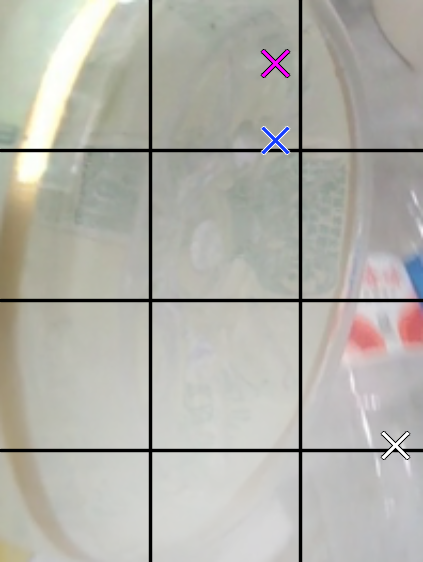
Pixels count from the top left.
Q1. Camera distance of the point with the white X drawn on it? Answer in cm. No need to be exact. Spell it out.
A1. Twenty-five centimetres

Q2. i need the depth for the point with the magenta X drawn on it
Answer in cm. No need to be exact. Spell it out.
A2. Eight centimetres

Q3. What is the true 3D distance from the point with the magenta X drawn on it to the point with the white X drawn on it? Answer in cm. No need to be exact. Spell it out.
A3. Twenty centimetres

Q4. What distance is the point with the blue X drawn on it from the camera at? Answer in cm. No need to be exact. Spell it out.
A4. Eight centimetres

